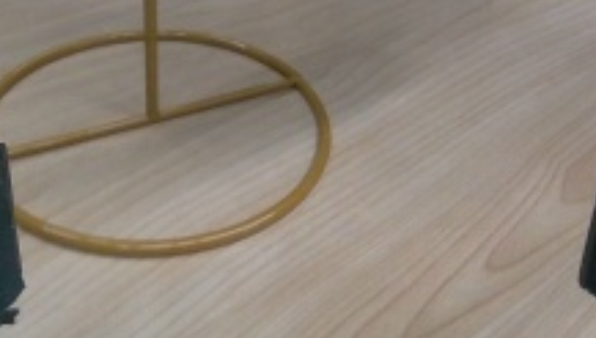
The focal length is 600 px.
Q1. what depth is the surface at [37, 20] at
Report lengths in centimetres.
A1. 32.3

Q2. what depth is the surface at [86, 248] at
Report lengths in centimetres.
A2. 20.4

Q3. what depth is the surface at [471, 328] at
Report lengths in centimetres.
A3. 20.3

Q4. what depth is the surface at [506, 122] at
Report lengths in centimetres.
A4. 29.9

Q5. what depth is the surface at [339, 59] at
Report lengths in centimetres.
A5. 32.7

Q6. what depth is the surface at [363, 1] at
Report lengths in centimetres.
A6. 38.5

